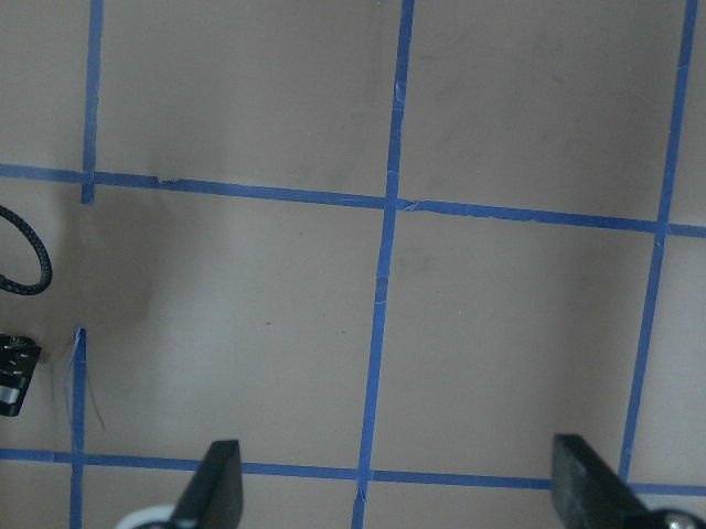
The camera sees the point at (49, 196) at a depth of 0.413 m.
The distance separating the point at (57, 175) and the point at (49, 196) is roughly 0.019 m.
The camera is separated from the point at (57, 175) by 0.411 m.
In this image, the depth of the point at (215, 414) is roughly 0.442 m.
In this image, the depth of the point at (531, 262) is roughly 0.441 m.
In this image, the depth of the point at (226, 150) is roughly 0.416 m.
